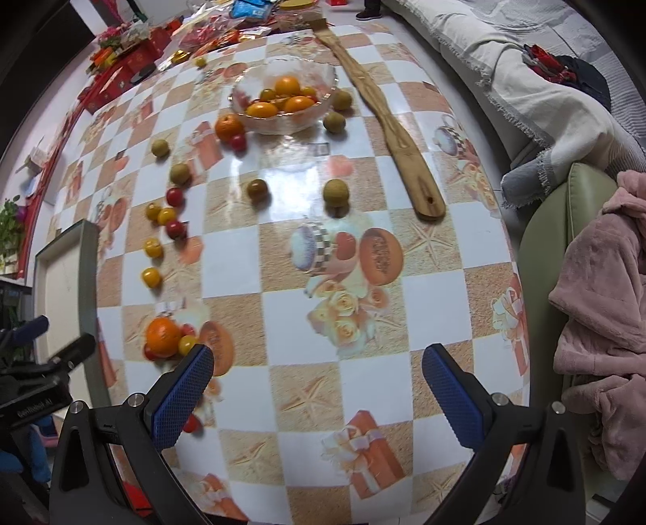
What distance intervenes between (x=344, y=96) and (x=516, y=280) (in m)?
0.276

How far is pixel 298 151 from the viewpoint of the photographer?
24.6cm

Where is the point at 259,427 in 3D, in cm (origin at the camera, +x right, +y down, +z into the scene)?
(-5.4, 14.1, 19.5)

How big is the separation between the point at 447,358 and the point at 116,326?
329mm

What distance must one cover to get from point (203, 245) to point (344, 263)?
0.464 ft

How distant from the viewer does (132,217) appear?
25.2cm

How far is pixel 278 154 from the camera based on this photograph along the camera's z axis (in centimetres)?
24.7

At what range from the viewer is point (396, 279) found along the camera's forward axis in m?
0.211

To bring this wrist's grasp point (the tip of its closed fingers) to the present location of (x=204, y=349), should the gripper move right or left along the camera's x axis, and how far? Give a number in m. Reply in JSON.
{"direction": "left", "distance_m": 0.051}

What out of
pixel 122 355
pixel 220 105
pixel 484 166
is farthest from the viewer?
pixel 484 166

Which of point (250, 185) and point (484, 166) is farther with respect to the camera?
point (484, 166)

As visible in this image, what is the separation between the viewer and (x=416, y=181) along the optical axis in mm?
216

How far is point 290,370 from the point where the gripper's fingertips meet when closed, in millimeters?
91

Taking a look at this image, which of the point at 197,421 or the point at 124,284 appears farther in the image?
the point at 124,284

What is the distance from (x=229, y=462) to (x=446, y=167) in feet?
1.242

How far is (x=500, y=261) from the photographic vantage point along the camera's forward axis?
7.71 inches

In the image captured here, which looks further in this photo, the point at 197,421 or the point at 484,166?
the point at 484,166

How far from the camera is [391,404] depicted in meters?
0.189

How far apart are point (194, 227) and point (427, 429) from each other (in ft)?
1.004

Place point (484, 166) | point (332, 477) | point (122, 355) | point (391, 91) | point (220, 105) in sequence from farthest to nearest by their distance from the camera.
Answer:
point (484, 166), point (220, 105), point (391, 91), point (122, 355), point (332, 477)

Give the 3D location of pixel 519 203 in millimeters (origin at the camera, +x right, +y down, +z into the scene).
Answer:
(663, -235, 587)

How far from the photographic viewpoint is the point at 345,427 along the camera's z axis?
0.621 ft

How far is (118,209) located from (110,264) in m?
0.081

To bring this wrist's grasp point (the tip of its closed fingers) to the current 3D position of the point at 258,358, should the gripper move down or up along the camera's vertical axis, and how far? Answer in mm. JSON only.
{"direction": "down", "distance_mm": 37}

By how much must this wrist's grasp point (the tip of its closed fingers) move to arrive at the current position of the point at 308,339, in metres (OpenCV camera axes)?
(-0.008, 0.018, 0.079)

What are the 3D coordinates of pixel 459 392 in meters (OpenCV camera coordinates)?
(0.049, 0.040, 0.068)

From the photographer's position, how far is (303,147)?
0.247 meters
